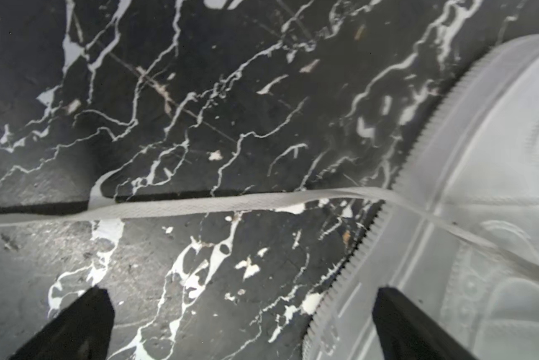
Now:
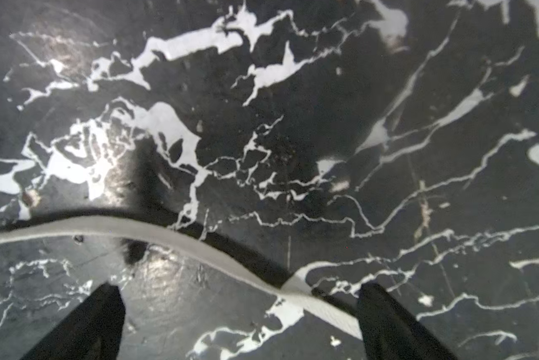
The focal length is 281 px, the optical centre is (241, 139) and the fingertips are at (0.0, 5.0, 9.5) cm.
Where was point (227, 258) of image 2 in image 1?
[18, 215]
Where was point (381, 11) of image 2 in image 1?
out of view
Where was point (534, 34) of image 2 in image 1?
out of view
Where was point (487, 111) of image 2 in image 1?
out of view
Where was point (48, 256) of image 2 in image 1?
out of view
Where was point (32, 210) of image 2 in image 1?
out of view
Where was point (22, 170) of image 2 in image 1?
out of view
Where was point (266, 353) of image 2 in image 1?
[116, 272]
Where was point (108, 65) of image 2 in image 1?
out of view
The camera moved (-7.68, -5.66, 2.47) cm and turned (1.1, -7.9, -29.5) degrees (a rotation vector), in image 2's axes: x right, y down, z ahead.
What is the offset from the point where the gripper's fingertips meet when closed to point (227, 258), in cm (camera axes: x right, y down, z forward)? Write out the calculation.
Match in image 1: (18, 215)
Lens distortion: small
Corrected for the turn = (18, 215) rotated by (-1.1, 7.9, 29.5) degrees = (65, 113)
Disparity in x = 65 - 227 = -162 px
Pixels from centre = 65 - 241 = -176 px
Depth = (focal length × move right - pixels from centre × move ahead) / disparity = (281 × (-7.68) - (-176) × 2.47) / (-162) = (-2158.08 - (-434.72)) / (-162) = -1723.36 / (-162) = 10.6 cm
Right of the camera ≈ -0.5 cm
Down from the camera ≈ 4.2 cm
From the fingertips = (right, down, depth) - fingertips = (-0.5, 4.2, 10.6) - (0.0, 5.0, 9.5) = (-0.5, -0.8, 1.1) cm
Between the fingers? maybe
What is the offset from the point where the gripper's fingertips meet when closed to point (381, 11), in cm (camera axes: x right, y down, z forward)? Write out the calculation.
Match in image 1: out of view, so can't triangulate
Depth ≈ 8.8 cm
Right of the camera ≈ 4.4 cm
Down from the camera ≈ -3.8 cm
From the fingertips = (right, down, depth) - fingertips = (4.4, -3.8, 8.8) - (0.0, 5.0, 9.5) = (4.4, -8.8, -0.7) cm
Between the fingers? no
